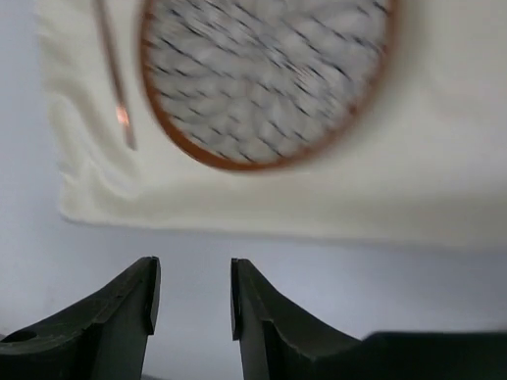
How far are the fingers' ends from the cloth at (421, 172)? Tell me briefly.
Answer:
approx 0.210 m
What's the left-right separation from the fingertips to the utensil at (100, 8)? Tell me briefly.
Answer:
0.104 m left.
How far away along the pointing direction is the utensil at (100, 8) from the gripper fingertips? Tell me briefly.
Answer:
Estimated 0.323 m.
